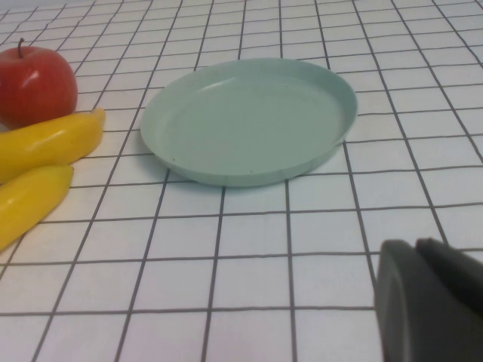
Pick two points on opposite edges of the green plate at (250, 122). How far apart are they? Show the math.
Physical span ≈ 18.7 cm
Edge pixels: (142, 122), (353, 122)
Apparent span = 353 - 142 = 211 px
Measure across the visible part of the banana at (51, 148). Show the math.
Physical span ≈ 3.9 cm
Edge pixels: (45, 122), (56, 165)
Apparent span = √((56 - 45)² + (165 - 122)²) = 44 px
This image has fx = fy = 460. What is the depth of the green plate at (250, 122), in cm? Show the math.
Distance = focal length × physical span / apparent span = 460 × 18.7 / 211 = 40.8 cm
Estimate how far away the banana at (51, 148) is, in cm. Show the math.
Distance = focal length × physical span / apparent span = 460 × 3.9 / 44 = 40.8 cm
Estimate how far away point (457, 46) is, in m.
0.52
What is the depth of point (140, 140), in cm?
42.5
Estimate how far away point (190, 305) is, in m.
0.28
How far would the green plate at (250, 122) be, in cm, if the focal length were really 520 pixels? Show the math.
Distance = focal length × physical span / apparent span = 520 × 18.7 / 211 = 46.1 cm
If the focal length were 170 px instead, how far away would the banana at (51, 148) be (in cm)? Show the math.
Distance = focal length × physical span / apparent span = 170 × 3.9 / 44 = 15.1 cm
